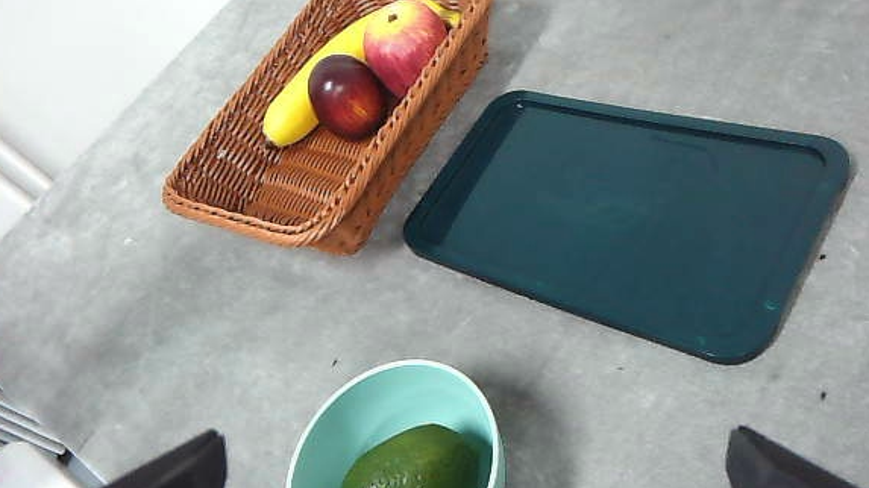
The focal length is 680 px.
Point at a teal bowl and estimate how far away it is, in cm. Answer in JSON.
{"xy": [325, 441], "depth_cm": 38.2}
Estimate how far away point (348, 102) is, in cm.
54.3
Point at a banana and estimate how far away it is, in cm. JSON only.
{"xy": [291, 112], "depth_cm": 57.9}
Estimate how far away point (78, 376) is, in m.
0.560
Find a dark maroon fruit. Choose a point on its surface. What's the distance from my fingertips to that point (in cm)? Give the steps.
Where the fingertips would meet: at (481, 450), depth ≈ 12.3 cm
Dark maroon fruit: at (346, 94), depth ≈ 54.1 cm
Ahead = object depth − fingertip depth = 54.1 − 12.3 = 41.8 cm
Right of the fingertips ≈ -10.3 cm
Down from the fingertips ≈ -18.1 cm
Total distance = √(ahead² + right² + down²) = √(41.8² + (-10.3)² + (-18.1)²) = 46.7 cm
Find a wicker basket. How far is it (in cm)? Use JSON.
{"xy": [320, 182], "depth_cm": 57.2}
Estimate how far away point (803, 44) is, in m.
0.477
